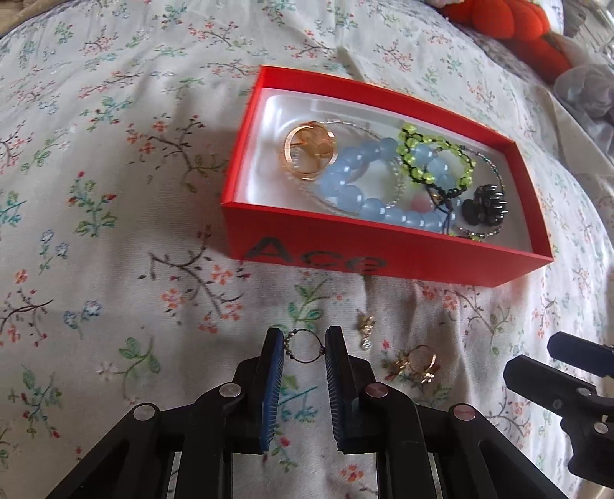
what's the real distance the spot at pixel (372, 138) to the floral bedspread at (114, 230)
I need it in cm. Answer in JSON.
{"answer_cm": 15.4}

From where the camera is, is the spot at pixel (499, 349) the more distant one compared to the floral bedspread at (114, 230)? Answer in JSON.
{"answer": true}

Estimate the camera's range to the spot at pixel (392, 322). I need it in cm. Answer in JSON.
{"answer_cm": 15.3}

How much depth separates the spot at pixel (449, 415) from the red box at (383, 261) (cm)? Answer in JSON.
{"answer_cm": 7.3}

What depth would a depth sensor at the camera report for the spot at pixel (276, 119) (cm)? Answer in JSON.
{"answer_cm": 13.8}

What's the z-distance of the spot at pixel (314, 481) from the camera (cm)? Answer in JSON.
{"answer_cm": 10.9}

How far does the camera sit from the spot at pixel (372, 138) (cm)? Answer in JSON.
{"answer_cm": 14.8}

